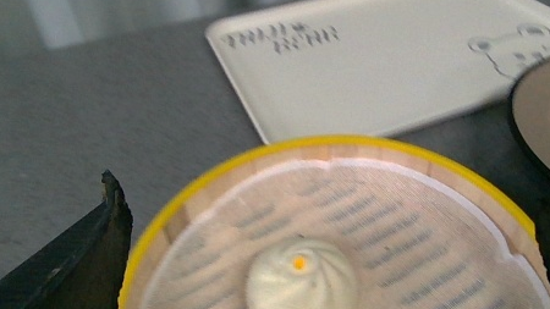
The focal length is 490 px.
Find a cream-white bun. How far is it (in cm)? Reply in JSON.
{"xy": [301, 286], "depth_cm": 23.7}
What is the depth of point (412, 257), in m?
0.284
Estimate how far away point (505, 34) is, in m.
0.553
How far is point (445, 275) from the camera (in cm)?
27.3
